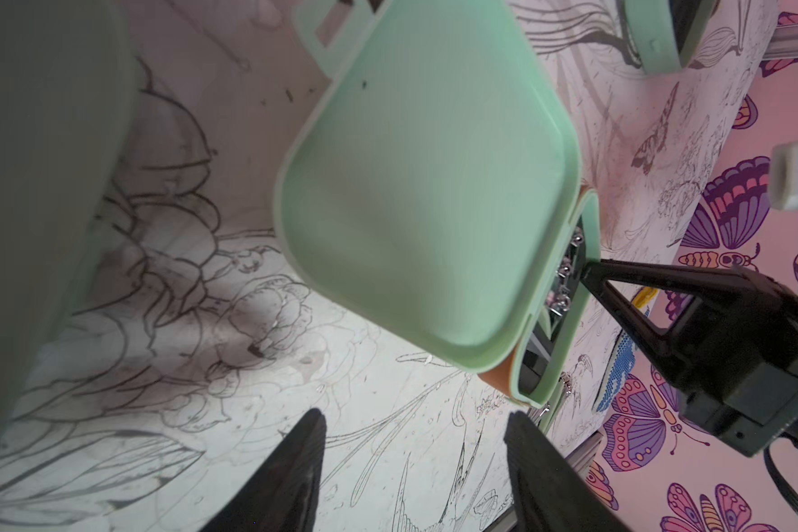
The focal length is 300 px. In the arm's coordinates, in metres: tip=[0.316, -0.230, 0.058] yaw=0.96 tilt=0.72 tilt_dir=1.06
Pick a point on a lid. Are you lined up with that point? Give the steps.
Lid: at (437, 141)
Where the gripper would land if lowered straight down: (347, 352)
Gap right in the picture ≈ 0.033 m
Gap up in the picture ≈ 0.077 m
Picture right, in the arm's axes = (cos(yaw), sin(yaw)) = (cos(0.96), sin(0.96)) = (0.574, 0.819)
Picture up, in the arm's axes = (-sin(yaw), cos(yaw)) = (-0.819, 0.574)
Move = gap right × picture right + gap up × picture up = 0.033 × (0.574, 0.819) + 0.077 × (-0.819, 0.574) = (-0.044, 0.071) m
Goal = tip + move = (0.316, -0.230) + (-0.044, 0.071) = (0.272, -0.159) m
Length of the move = √((-0.044)² + 0.071²) = 0.084 m
Lined up (within 0.02 m)? 0.084 ≥ 0.02, so no
